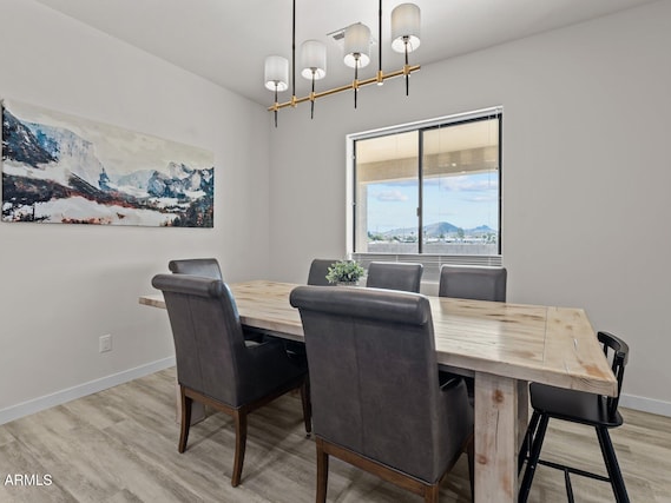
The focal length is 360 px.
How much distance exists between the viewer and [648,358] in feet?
7.80

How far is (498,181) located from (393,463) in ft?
8.22

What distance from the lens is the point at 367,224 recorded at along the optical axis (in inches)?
149

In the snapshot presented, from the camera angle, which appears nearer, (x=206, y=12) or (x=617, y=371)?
(x=617, y=371)

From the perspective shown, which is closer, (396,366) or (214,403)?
(396,366)

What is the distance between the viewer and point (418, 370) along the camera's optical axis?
3.60 feet

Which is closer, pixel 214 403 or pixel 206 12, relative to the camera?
pixel 214 403

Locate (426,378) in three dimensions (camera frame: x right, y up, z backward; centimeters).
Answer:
(28, -39, -110)

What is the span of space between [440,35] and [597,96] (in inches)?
47.8

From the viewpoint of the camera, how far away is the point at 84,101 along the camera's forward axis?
2695mm

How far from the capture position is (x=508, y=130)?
2844 millimetres

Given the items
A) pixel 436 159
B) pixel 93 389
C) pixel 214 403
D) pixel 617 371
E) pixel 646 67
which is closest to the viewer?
pixel 617 371

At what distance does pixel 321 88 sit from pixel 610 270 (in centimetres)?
306

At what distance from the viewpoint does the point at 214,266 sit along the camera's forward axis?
3009 mm

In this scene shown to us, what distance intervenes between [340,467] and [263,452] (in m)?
0.43

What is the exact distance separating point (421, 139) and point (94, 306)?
3.11m

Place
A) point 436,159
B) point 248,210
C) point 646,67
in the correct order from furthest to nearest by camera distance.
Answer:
point 248,210, point 436,159, point 646,67

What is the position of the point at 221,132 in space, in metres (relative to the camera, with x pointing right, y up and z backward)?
(-1.19, 1.24, -3.75)

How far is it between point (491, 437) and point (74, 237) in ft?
9.58

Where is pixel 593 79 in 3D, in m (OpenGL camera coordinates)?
(1.84, 1.23, -2.51)

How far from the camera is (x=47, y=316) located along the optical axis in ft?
8.31

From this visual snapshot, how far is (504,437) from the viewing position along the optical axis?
3.89ft

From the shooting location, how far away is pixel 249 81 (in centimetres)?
361
